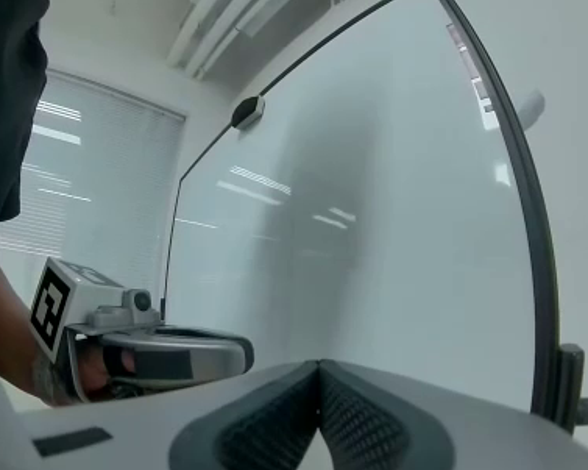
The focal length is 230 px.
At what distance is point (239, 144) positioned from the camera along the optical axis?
64.3 cm

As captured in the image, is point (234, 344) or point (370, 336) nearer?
point (234, 344)

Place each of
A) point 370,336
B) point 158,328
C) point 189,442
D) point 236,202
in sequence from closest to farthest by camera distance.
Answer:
point 189,442 < point 158,328 < point 370,336 < point 236,202

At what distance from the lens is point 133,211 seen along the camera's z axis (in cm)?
129.1

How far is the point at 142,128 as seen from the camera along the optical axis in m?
1.360

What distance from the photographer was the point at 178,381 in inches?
5.25

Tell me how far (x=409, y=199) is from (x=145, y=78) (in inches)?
76.38

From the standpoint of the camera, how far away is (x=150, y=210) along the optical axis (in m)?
1.357

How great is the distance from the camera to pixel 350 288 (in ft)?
0.947

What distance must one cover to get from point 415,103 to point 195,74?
6.374 ft

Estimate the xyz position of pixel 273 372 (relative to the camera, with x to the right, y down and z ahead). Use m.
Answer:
(-0.010, 0.060, 0.094)

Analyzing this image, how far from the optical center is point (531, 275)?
14.5cm

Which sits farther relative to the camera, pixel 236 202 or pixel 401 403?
pixel 236 202

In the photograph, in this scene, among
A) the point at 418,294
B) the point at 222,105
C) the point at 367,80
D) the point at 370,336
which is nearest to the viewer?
the point at 418,294

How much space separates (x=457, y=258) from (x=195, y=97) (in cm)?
198.1

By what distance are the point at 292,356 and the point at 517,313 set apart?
0.304 meters

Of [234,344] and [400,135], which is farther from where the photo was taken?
[400,135]

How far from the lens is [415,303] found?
223 millimetres

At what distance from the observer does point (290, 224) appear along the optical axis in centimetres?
40.2

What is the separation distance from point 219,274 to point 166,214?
1.060 metres

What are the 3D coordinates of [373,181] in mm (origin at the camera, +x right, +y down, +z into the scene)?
(102, -70, 292)

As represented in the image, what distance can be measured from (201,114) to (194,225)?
1.229 meters

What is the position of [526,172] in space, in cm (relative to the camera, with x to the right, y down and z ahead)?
(21.4, -6.2, 15.7)
